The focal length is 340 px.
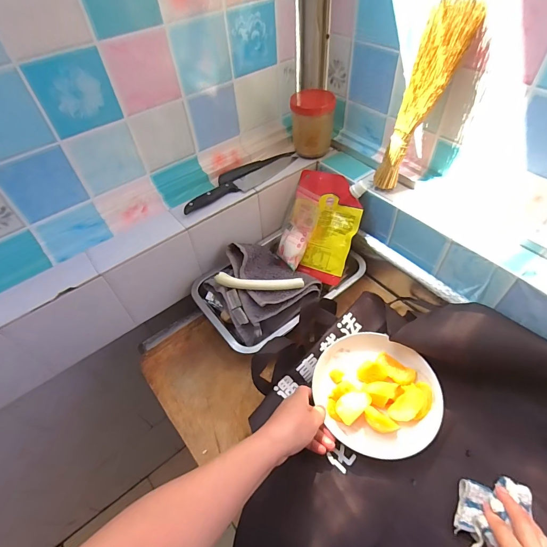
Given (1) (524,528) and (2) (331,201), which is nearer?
(1) (524,528)

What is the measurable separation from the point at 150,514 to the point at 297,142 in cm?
61.3

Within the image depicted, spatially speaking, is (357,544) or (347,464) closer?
(357,544)

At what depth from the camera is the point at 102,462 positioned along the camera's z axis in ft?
3.33

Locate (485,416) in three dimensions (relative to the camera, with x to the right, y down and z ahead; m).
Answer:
(0.310, 0.210, 0.501)

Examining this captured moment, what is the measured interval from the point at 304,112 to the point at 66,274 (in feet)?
1.57

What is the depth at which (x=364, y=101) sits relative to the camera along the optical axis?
62.9cm

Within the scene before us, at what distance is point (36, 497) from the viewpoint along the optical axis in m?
0.93

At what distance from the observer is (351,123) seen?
675 mm

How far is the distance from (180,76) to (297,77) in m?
0.25

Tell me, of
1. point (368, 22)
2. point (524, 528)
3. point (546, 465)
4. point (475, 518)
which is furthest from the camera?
point (368, 22)

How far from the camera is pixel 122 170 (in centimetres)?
56.3

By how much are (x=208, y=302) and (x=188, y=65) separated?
0.39m

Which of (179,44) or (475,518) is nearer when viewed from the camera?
(475,518)

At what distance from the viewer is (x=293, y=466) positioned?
1.501 ft

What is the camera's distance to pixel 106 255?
0.55 meters

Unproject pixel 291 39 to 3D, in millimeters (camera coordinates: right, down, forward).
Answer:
(33, -427, 623)

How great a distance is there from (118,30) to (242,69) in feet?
0.70

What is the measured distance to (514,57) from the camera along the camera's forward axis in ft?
1.40

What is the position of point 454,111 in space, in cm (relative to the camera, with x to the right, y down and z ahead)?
(27.2, -24.3, 51.2)

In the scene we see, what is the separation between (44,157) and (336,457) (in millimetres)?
582

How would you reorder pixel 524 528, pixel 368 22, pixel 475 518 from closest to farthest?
pixel 524 528 < pixel 475 518 < pixel 368 22

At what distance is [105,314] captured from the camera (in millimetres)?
574
